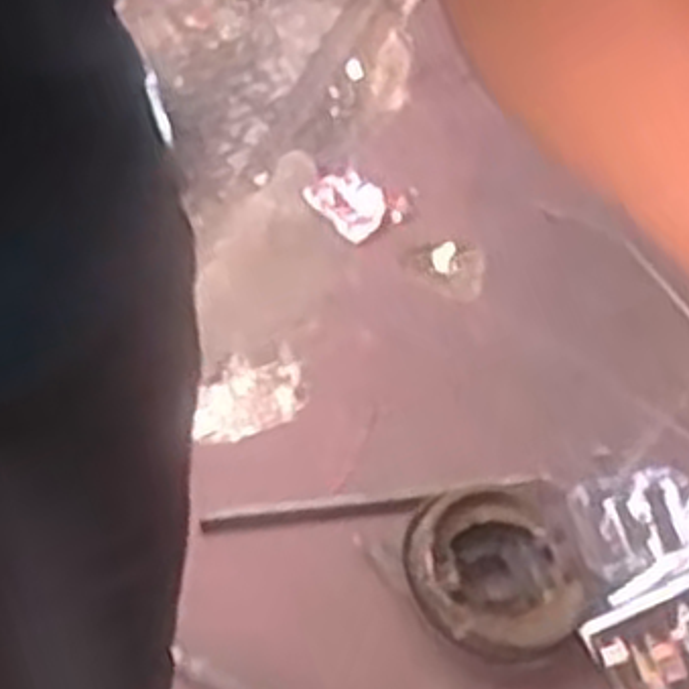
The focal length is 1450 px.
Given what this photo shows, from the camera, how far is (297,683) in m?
1.271

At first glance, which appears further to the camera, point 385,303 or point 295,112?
point 295,112

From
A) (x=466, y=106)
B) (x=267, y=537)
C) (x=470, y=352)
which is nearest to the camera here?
(x=267, y=537)

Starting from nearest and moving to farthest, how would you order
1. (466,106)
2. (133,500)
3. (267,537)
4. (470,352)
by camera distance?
(133,500) → (267,537) → (470,352) → (466,106)

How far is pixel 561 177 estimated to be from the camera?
1.589 meters

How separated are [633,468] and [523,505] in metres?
0.136

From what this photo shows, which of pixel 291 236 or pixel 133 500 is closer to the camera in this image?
pixel 133 500

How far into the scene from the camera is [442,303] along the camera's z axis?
153.6cm

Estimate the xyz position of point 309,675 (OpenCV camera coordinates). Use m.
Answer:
(-0.031, 0.291, 1.280)

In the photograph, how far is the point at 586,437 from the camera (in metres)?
1.491

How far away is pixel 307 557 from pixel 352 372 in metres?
0.215

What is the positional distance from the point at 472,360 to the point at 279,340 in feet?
0.657

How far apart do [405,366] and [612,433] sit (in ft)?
0.719

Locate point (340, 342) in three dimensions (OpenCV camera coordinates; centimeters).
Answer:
(-0.5, -0.2, 148.0)

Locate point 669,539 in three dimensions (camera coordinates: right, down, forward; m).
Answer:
(0.313, 0.189, 1.446)

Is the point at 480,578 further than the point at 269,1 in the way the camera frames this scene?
No

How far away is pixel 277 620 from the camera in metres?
1.294

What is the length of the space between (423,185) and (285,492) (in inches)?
17.40

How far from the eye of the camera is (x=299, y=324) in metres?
1.489

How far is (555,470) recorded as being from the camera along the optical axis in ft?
4.790

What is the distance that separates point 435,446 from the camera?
1.438 metres

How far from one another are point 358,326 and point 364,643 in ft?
1.120

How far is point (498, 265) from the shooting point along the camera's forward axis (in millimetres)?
1575
